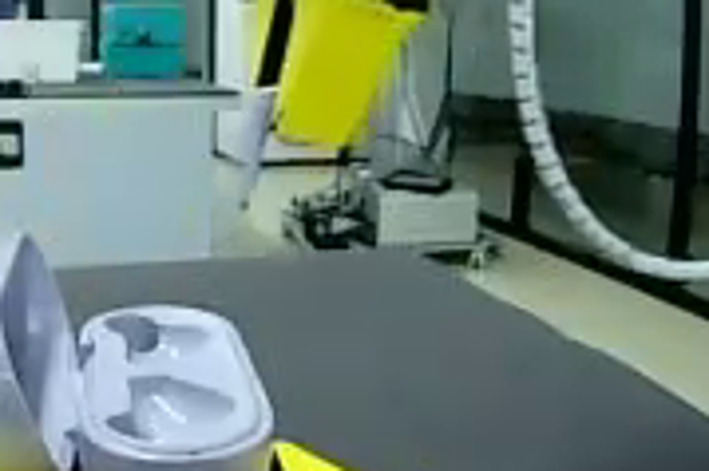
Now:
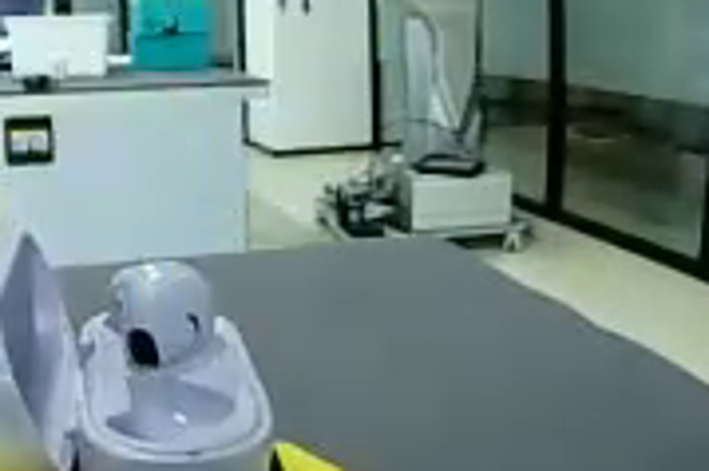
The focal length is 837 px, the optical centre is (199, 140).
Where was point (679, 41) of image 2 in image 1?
[648, 64]
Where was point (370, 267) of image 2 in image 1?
[356, 278]
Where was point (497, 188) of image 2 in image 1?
[463, 205]
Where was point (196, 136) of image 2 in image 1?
[166, 145]
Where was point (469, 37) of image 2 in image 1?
[440, 55]
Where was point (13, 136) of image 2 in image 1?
out of view
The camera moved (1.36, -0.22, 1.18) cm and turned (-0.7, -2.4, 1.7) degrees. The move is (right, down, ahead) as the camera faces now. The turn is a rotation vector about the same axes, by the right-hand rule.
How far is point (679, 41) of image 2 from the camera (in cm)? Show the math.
Match in image 1: (648, 64)
Lens distortion: too large to triangulate
Depth by eye ≈ 270.7 cm
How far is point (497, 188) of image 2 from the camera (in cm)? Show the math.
Match in image 1: (463, 205)
Lens distortion: too large to triangulate
Depth by eye ≈ 296.8 cm
